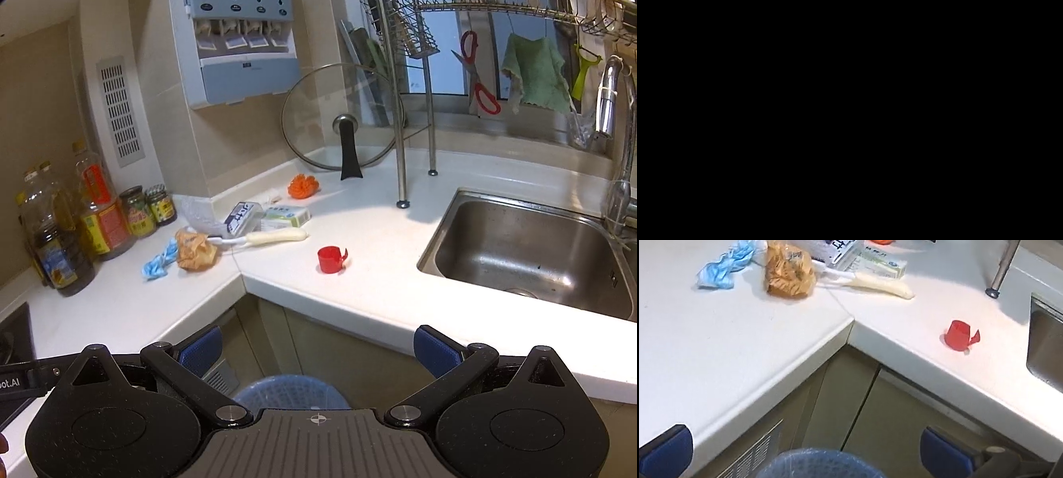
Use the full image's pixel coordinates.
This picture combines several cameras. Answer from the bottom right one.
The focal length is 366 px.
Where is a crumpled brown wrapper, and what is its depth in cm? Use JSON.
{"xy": [790, 270], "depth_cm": 43.2}
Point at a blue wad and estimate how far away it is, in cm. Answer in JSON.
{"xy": [726, 265], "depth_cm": 43.3}
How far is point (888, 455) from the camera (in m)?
0.543
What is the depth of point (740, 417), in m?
0.307
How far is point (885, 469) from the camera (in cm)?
55.8
